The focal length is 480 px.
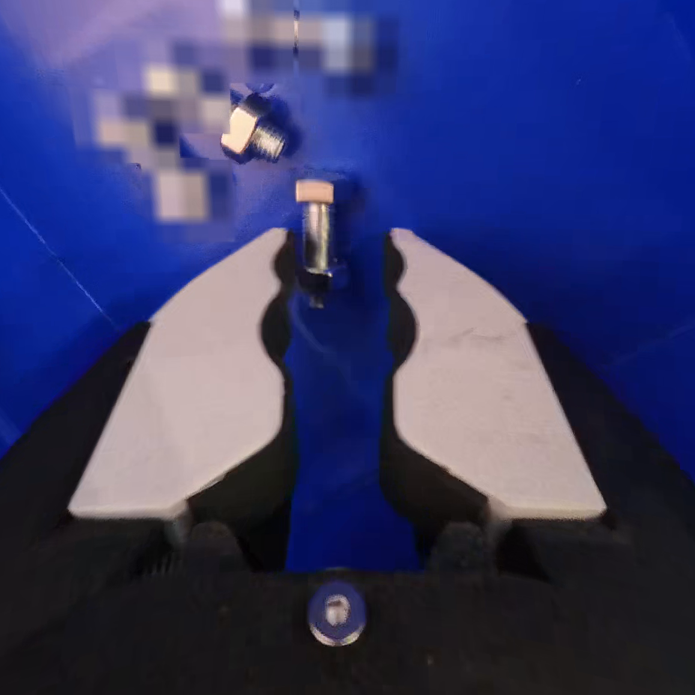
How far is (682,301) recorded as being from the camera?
5.54 inches

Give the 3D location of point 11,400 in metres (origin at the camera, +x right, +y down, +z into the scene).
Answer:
(-0.089, 0.012, 0.130)

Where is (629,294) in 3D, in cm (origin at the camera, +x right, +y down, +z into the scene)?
(8.2, -1.7, 14.2)

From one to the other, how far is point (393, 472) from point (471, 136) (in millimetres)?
97

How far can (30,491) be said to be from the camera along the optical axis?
0.220ft

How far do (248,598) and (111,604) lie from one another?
1.4 cm

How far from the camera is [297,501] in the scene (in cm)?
19.2

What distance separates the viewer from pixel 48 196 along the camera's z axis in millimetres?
149

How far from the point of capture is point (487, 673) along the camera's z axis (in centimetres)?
5.0

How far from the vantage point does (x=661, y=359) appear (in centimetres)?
14.2

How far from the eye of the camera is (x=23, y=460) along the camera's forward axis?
70 millimetres

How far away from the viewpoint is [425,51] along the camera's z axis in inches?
4.68

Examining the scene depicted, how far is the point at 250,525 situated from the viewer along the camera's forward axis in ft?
0.25

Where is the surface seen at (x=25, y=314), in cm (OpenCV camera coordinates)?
(-9.5, -1.1, 14.2)
